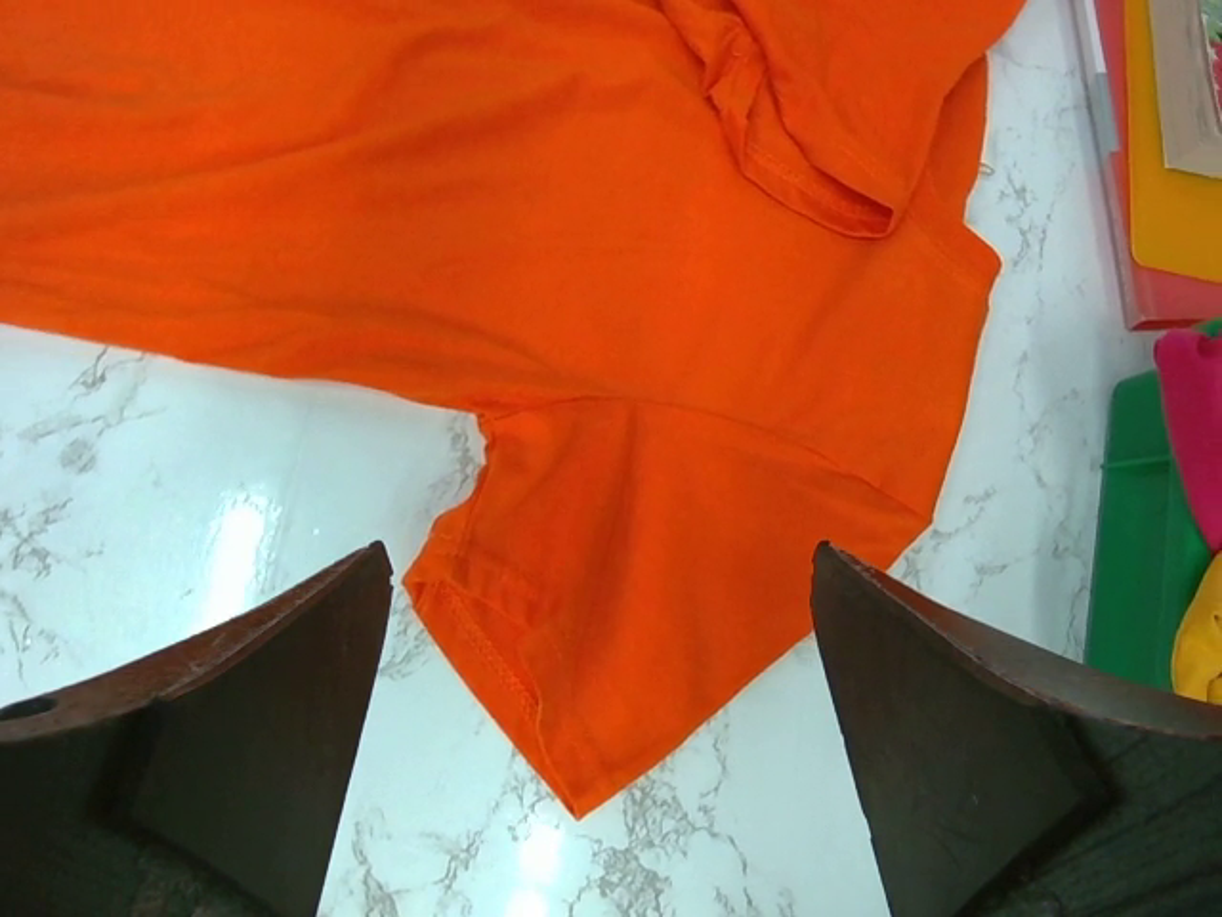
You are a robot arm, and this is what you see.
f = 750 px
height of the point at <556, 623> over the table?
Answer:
0.021 metres
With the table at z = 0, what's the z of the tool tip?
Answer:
0.164 metres
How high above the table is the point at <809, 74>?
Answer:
0.018 metres
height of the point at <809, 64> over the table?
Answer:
0.017 metres
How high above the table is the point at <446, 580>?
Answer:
0.022 metres
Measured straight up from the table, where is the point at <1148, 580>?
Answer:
0.038 metres
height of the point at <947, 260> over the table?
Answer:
0.023 metres
